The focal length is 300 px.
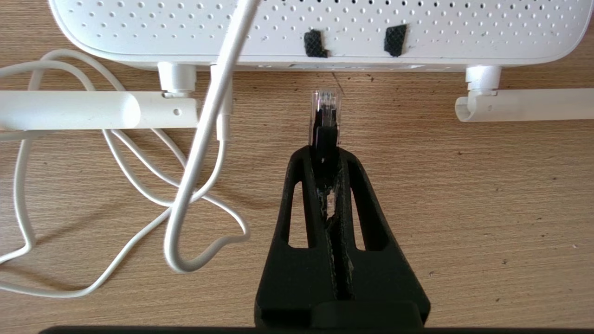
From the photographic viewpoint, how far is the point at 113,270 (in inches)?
6.09

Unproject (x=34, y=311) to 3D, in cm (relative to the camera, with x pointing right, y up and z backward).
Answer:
(-13.8, -7.4, -15.5)

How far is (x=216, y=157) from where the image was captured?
150 mm

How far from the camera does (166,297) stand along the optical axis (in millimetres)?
163

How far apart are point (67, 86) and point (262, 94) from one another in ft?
0.291

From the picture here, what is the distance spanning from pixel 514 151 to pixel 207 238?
181 mm

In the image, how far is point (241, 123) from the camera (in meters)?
0.149

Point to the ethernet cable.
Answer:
(325, 121)

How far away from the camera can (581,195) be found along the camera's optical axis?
7.27 inches

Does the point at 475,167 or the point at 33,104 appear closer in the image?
the point at 33,104

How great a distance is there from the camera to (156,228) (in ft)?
0.508

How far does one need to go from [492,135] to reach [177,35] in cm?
16.7

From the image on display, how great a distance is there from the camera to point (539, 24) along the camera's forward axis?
0.120 m

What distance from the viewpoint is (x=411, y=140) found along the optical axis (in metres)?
0.163

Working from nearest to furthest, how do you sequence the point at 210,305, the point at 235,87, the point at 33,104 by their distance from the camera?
the point at 33,104 → the point at 235,87 → the point at 210,305

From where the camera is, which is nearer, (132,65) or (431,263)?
(132,65)

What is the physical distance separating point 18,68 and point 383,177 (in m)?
0.173

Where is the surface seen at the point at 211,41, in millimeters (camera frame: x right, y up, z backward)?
(-31, 46, -107)

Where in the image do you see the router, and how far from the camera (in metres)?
(315, 28), 0.109 metres
